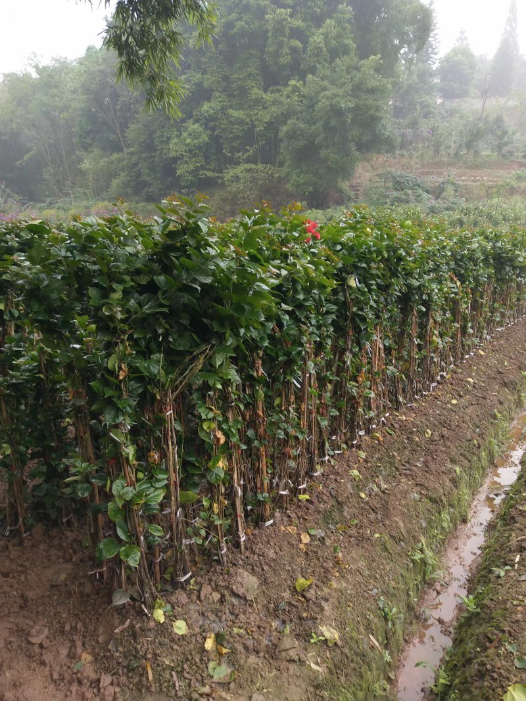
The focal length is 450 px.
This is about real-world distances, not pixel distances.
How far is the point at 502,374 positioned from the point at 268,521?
15.3ft

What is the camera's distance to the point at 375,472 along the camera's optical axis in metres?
3.47

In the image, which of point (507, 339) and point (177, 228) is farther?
point (507, 339)

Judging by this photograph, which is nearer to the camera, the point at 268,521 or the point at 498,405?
the point at 268,521

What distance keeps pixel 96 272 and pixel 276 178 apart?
2432 cm

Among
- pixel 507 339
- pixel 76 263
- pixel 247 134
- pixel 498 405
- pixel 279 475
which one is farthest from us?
pixel 247 134

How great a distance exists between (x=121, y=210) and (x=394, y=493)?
2.68 m

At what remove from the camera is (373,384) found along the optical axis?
149 inches

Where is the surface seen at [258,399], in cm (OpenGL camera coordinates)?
(-2, -27, -245)

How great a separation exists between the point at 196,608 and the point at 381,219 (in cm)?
399

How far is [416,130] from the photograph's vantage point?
32.4 m

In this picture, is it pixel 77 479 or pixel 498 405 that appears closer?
pixel 77 479

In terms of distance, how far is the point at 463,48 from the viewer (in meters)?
53.6

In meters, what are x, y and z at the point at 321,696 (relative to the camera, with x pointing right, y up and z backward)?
(0.26, -1.56, -2.02)

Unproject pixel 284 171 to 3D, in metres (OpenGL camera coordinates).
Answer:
(1.07, 8.99, -22.56)

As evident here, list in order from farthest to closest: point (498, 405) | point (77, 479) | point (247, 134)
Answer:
point (247, 134) → point (498, 405) → point (77, 479)

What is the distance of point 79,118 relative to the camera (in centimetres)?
3130

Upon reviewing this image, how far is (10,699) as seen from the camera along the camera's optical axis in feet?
5.64

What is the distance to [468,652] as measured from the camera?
230cm

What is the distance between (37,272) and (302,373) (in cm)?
164

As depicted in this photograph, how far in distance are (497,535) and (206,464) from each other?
2.42 meters

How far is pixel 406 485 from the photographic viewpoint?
3.47m

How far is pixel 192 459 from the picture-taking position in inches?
82.4
